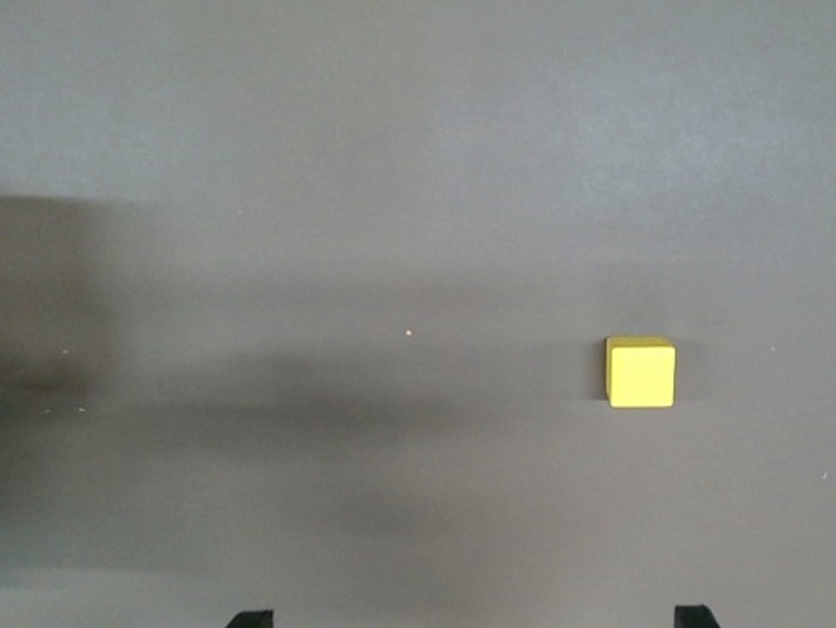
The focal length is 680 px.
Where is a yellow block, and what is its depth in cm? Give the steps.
Location: (639, 361)
Edge pixels: (640, 336), (640, 406)
Span in the image = 406 − 336 = 70 px
Actual span ≈ 5.6 cm
Distance = focal length × actual span / span in the image = 680 × 5.6 / 70 = 54.4 cm
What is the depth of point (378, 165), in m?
0.550
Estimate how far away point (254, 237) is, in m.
0.570
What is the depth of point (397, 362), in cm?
59.3
